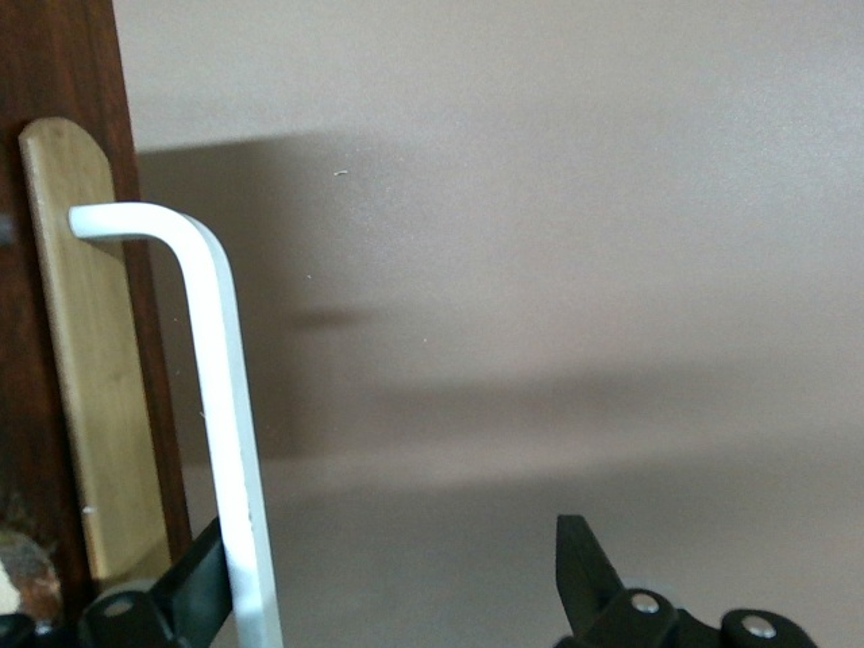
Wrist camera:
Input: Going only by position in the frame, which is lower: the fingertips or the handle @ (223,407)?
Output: The fingertips.
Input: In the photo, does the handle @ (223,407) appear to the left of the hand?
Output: Yes.
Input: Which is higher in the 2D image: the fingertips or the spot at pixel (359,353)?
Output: The spot at pixel (359,353).
